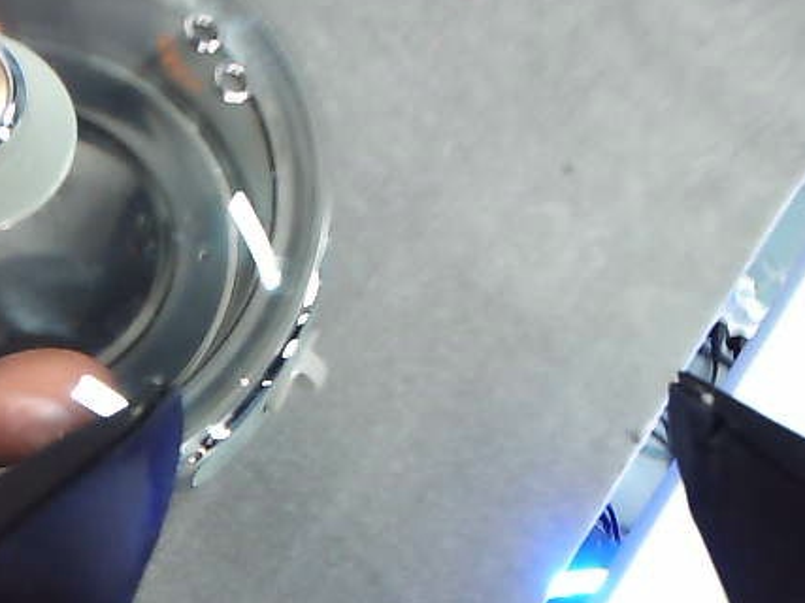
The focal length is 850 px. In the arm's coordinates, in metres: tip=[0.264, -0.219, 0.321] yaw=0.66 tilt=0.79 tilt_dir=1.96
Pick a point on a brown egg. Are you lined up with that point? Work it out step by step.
Brown egg: pixel (21, 400)
Where the gripper would land if it went straight down: (259, 529)
Error right in the image: about -0.099 m
Error up in the image: about 0.040 m
Image right, in the arm's axes = (cos(yaw), sin(yaw)) = (cos(0.66), sin(0.66)) = (0.790, 0.613)
Image up, in the arm's axes = (-sin(yaw), cos(yaw)) = (-0.613, 0.790)
Move = error right * image right + error up * image up = -0.099 * (0.790, 0.613) + 0.040 * (-0.613, 0.790) = (-0.103, -0.029) m
Target = tip + move = (0.264, -0.219) + (-0.103, -0.029) = (0.161, -0.248) m
Length of the move = sqrt((-0.103)^2 + (-0.029)^2) = 0.107 m
Lined up (within 0.02 m)? 0.107 >= 0.02, so no
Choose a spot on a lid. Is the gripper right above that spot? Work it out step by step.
Lid: pixel (93, 159)
Where the gripper would land if it went straight down: (259, 529)
Error right in the image: about -0.095 m
Error up in the image: about 0.168 m
Image right, in the arm's axes = (cos(yaw), sin(yaw)) = (cos(0.66), sin(0.66)) = (0.790, 0.613)
Image up, in the arm's axes = (-sin(yaw), cos(yaw)) = (-0.613, 0.790)
Move = error right * image right + error up * image up = -0.095 * (0.790, 0.613) + 0.168 * (-0.613, 0.790) = (-0.178, 0.074) m
Target = tip + move = (0.264, -0.219) + (-0.178, 0.074) = (0.086, -0.145) m
Length of the move = sqrt((-0.178)^2 + 0.074^2) = 0.193 m
Lined up (within 0.02 m)? 0.193 >= 0.02, so no
